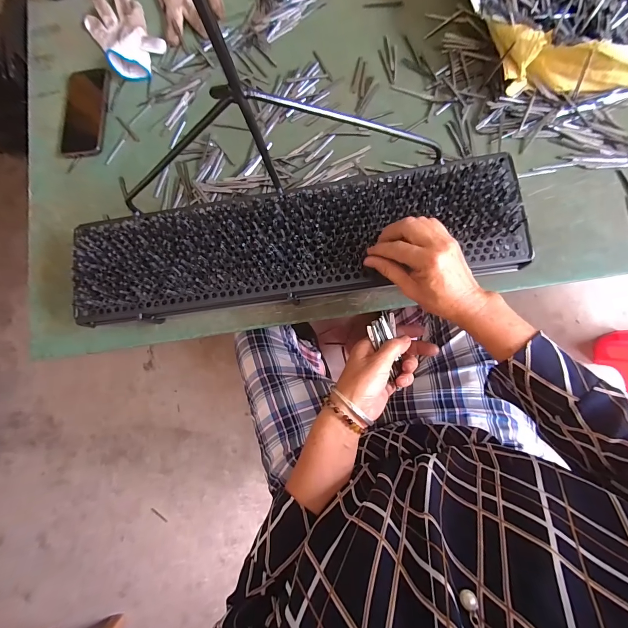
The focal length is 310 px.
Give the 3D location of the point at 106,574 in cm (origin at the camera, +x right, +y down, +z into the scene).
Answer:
(-72.5, 91.2, 110.2)

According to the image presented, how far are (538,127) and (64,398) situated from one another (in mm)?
1540

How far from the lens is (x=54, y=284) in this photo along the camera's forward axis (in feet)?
1.724

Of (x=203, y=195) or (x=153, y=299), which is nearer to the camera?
(x=153, y=299)

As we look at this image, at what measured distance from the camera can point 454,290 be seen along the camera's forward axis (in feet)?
1.043

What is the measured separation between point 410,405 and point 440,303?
0.210 metres

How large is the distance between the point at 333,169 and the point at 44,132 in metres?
0.519

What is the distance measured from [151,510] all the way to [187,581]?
26.6cm

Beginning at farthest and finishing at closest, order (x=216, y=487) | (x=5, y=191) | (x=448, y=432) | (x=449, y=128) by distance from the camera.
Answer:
(x=5, y=191) → (x=216, y=487) → (x=449, y=128) → (x=448, y=432)

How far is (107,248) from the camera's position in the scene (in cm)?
43.0

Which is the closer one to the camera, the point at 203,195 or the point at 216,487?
the point at 203,195

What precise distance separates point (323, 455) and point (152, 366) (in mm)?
1011

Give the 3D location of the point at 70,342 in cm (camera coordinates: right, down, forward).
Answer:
(-39.5, 4.6, 51.2)

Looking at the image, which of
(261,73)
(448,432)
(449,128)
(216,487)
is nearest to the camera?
(448,432)

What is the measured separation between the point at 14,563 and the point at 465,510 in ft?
5.533

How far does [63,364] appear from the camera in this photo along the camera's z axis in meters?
1.170

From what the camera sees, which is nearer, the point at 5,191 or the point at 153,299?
the point at 153,299

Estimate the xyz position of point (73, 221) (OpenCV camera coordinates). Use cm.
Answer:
(-41.9, -16.1, 54.9)

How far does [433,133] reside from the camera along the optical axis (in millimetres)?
482

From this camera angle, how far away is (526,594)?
19.0 cm

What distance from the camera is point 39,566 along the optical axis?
1151 millimetres

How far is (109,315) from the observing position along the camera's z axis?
441 mm

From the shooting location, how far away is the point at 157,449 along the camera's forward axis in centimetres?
112.1
